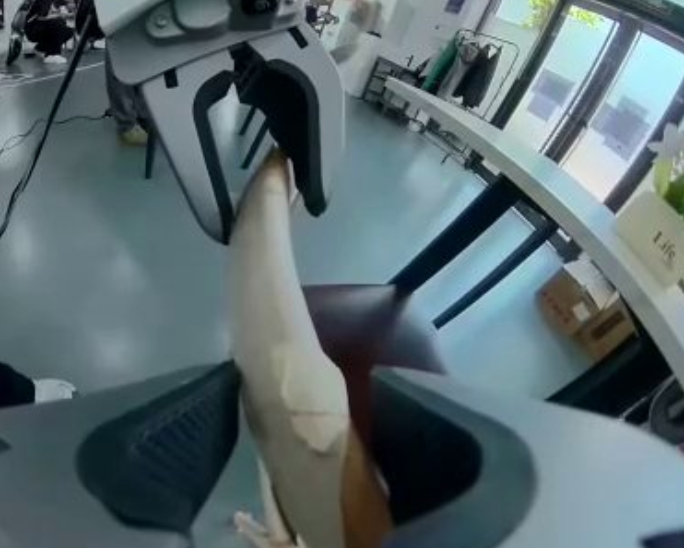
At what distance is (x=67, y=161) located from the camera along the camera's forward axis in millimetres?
877

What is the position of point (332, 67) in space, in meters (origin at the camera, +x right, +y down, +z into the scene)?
(-0.003, -0.116, 0.131)

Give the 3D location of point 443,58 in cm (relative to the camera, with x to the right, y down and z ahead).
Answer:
(133.9, -261.4, 275.2)

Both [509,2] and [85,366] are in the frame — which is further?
[509,2]

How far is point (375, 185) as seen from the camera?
190.2cm

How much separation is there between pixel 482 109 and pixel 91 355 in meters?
4.035

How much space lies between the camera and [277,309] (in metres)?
0.099

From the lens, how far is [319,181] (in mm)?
154

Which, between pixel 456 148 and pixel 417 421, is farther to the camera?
pixel 456 148

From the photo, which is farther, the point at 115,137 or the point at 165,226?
the point at 115,137

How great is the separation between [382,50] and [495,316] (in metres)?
4.226

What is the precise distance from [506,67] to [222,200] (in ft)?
12.957

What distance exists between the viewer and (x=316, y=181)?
0.153 meters

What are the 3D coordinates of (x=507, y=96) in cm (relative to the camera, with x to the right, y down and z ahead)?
(202.1, -199.7, 264.2)

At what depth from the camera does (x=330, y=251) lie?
1.250 metres

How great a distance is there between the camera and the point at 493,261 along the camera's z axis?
1866 millimetres

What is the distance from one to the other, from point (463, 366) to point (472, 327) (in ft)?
0.834

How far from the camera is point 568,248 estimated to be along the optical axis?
8.360 ft

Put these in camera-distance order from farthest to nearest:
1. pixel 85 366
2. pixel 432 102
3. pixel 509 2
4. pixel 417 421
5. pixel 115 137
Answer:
pixel 509 2 → pixel 115 137 → pixel 85 366 → pixel 432 102 → pixel 417 421

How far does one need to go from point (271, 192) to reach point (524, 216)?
3558 millimetres

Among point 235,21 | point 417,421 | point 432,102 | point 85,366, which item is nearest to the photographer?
point 417,421

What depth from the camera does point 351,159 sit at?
6.686ft

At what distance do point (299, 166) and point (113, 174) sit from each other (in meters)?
1.348
